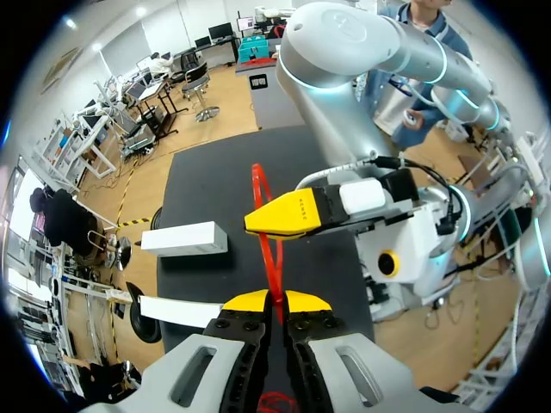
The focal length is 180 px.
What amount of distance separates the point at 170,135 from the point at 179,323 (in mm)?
2643

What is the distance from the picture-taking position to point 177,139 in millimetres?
2063

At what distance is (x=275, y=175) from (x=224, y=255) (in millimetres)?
334

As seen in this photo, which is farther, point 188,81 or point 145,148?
point 145,148

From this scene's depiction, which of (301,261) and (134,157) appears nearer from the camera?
(301,261)

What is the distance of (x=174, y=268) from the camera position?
1.747 feet

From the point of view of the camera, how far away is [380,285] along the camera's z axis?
1.01 metres

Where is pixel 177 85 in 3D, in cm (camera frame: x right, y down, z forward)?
(-248.1, -310.6, 311.5)

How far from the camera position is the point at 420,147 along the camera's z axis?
1718 mm

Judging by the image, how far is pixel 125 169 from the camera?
1.97m

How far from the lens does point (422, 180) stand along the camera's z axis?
1.50 metres

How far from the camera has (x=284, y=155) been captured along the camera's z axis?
70.1 cm

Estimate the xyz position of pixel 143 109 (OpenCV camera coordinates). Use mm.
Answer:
(-2966, -2250, 2652)

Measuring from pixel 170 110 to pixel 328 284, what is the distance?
3.56 m

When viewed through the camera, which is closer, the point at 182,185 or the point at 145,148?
the point at 182,185

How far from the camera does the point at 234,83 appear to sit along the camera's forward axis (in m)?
2.67

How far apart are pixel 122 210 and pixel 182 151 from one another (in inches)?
68.37

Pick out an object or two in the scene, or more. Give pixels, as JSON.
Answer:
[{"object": "red tape", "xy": [270, 264]}]
